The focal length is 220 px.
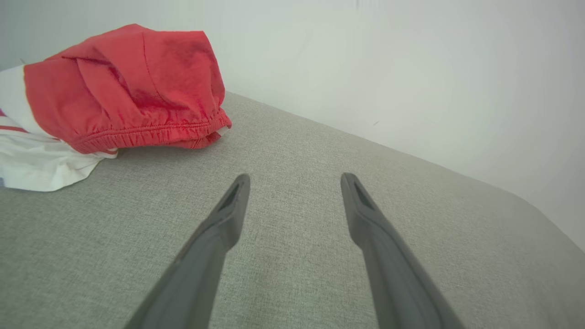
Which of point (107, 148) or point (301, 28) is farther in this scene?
point (301, 28)

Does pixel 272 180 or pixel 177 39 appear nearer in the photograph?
pixel 177 39

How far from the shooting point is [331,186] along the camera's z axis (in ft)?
0.96

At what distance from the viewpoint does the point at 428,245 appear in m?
0.27

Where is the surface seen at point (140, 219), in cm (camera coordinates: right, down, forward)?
(-13.3, 3.9, 18.9)

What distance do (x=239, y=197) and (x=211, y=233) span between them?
20 millimetres

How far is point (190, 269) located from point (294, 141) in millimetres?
305

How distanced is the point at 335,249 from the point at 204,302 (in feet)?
0.59

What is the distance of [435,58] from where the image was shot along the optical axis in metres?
0.55

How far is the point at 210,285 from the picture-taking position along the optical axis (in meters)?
0.07

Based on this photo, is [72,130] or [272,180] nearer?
[72,130]

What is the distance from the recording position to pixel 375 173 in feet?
1.17

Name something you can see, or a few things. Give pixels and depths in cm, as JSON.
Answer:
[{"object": "garment", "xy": [127, 86], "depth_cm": 18.9}]

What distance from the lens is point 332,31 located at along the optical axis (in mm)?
536

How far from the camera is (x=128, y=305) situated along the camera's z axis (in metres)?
0.15

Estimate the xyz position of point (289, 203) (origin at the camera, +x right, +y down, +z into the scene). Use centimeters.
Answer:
(-0.4, 3.2, 25.1)

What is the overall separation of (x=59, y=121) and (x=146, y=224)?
11.5cm

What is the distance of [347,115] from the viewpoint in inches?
25.52
